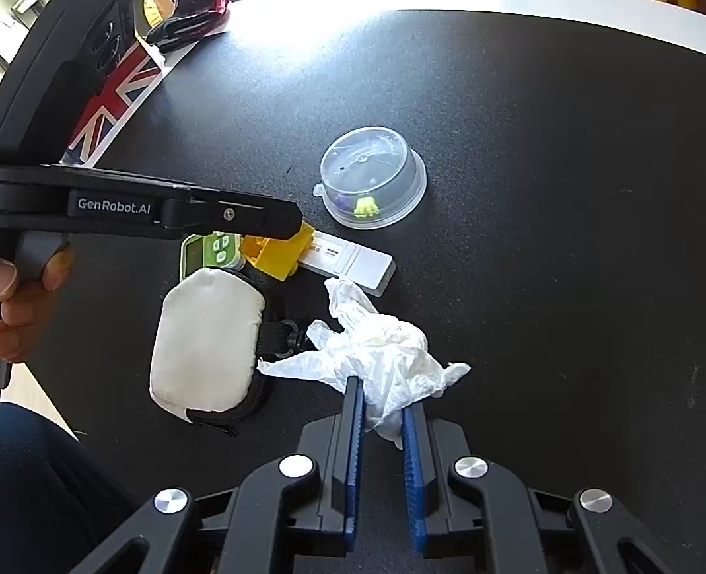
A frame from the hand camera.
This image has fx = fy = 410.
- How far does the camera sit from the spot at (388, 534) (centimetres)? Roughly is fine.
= 15
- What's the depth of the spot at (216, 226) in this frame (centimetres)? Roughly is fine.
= 16
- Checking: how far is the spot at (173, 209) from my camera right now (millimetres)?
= 129
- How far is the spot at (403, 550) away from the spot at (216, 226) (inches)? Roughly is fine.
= 6
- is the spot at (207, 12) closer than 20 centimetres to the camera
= No
